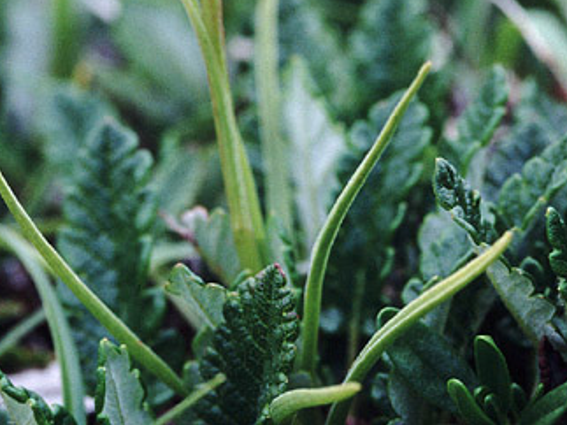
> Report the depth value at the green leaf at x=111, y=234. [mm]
227mm.
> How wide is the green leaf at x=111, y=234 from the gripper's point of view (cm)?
1.2cm.
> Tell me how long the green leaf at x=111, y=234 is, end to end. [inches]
1.4in.
